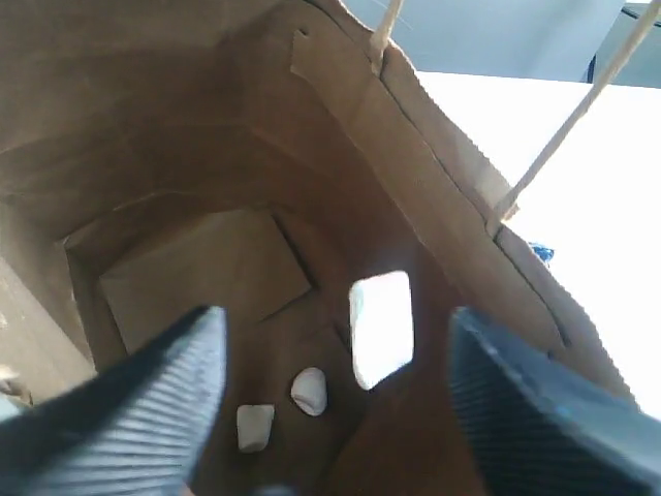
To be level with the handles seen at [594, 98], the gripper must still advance 1.9 cm.
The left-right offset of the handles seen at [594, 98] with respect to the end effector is 5.9 cm to the right.
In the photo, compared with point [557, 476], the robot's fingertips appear higher.
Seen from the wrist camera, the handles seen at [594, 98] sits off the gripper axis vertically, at 6.0 cm up.
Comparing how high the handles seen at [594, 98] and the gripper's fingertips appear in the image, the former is higher.
